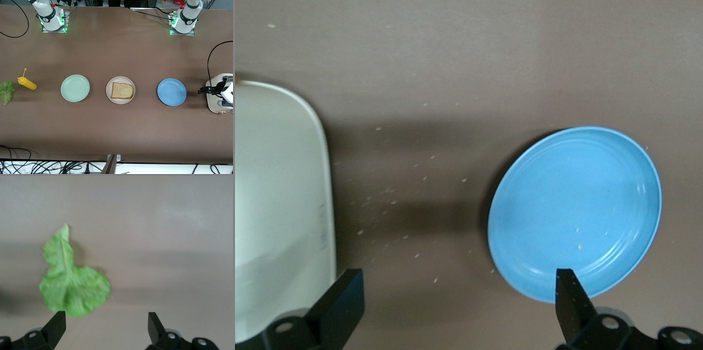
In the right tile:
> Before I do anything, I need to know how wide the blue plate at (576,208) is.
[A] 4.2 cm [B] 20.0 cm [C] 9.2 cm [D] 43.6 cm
B
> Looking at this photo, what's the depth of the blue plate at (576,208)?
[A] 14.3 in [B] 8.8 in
A
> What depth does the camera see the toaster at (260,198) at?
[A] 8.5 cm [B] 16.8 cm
B
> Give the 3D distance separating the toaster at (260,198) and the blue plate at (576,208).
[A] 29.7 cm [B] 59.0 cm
A
